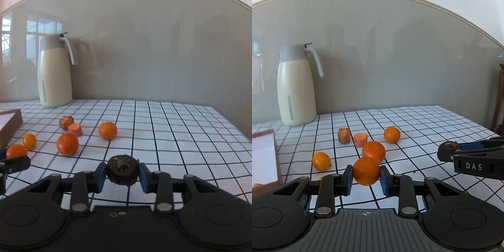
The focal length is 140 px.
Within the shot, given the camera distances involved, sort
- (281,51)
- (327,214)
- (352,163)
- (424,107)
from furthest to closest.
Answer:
(424,107), (281,51), (352,163), (327,214)

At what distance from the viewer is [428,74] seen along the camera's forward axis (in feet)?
2.116

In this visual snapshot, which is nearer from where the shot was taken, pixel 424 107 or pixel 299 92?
pixel 299 92

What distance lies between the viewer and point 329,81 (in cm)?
52.2

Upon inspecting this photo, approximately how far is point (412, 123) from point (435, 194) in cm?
39.7

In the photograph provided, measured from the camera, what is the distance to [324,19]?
42.5 centimetres

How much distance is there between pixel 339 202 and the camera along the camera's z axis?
174 mm

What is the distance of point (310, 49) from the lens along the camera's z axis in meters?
0.382

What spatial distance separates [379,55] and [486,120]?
3.248 feet

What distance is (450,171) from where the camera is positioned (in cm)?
23.8

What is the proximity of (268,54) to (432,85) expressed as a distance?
2.481 ft

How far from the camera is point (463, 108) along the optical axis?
0.800m

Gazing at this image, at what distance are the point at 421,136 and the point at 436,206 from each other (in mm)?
328

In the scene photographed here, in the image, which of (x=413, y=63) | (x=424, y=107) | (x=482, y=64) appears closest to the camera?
(x=413, y=63)

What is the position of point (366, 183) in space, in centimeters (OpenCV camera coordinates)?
(-1.0, 5.7, 13.5)

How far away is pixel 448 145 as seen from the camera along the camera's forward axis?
20.8 cm

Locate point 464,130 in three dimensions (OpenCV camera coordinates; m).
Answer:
(0.287, 0.010, 0.423)

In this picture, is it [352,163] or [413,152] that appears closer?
[352,163]

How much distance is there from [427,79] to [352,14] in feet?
1.489

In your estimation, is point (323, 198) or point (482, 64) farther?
point (482, 64)

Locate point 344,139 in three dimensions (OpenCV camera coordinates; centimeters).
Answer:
(-7.4, 2.9, 31.9)

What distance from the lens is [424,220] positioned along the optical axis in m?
0.051

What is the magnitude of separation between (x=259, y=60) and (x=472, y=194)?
29.76 inches
